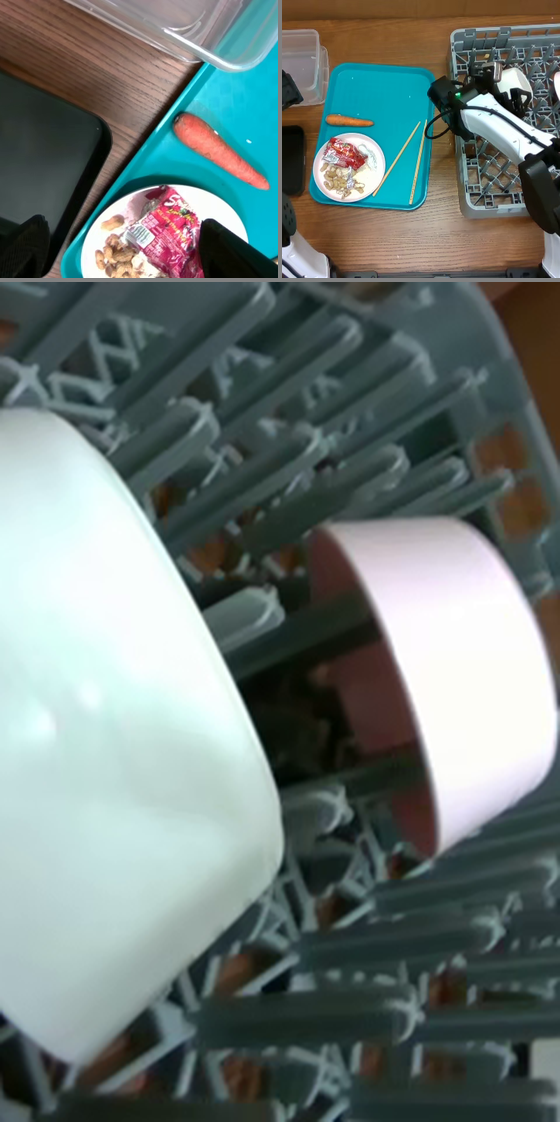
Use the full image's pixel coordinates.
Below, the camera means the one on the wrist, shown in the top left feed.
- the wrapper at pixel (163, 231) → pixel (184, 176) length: 6.2 cm
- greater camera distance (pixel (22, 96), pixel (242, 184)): pixel (242, 184)
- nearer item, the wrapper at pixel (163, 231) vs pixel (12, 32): pixel (12, 32)
